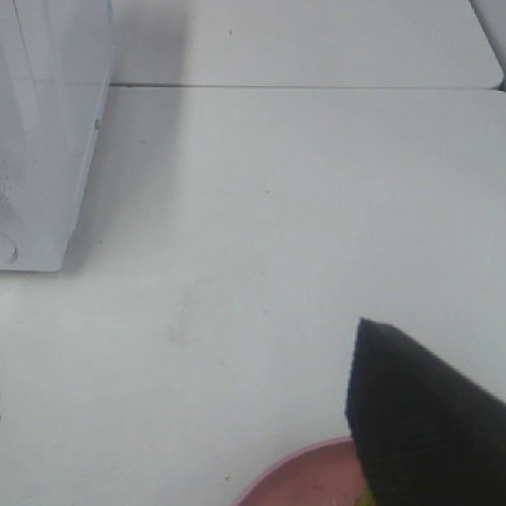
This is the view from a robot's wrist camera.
Operator: Depth of the pink plate @ column 286, row 495 from the viewer? Tell me briefly.
Robot: 356 millimetres, roughly.
Operator: Camera view: the pink plate @ column 286, row 495 left or right of the gripper? Answer in a sentence.
Robot: For the pink plate @ column 286, row 495, it's right.
Operator: Based on the wrist camera, what up or down move of the end effector aligns it with the pink plate @ column 286, row 495? Tell me briefly.
Robot: Looks like 206 millimetres down.
